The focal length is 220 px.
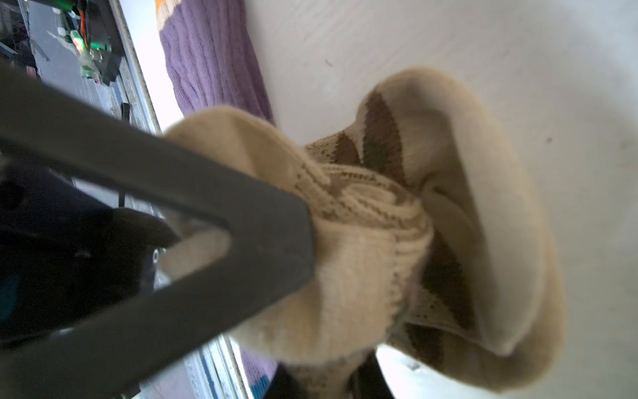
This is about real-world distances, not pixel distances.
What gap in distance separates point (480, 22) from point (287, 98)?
0.269ft

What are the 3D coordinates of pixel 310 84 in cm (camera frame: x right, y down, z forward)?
(-0.7, -4.9, 10.7)

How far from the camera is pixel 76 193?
0.10m

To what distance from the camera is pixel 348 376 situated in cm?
6.0

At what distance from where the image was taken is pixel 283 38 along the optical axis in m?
0.11

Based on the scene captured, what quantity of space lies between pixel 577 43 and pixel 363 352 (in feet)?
0.31

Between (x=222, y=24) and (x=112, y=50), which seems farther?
(x=112, y=50)

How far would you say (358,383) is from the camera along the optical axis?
0.06 meters

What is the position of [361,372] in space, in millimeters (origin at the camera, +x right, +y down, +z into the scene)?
(10, 46, 61)

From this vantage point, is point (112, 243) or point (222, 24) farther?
point (222, 24)

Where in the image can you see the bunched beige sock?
[379,262]

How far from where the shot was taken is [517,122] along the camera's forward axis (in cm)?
6.7

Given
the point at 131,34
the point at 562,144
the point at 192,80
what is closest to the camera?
the point at 562,144

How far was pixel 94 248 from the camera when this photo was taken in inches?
3.81

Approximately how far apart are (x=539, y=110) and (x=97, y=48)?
0.37 metres

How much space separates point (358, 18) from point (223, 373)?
0.29 metres

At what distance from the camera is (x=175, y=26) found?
0.487ft

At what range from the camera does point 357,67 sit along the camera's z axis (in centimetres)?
9.2
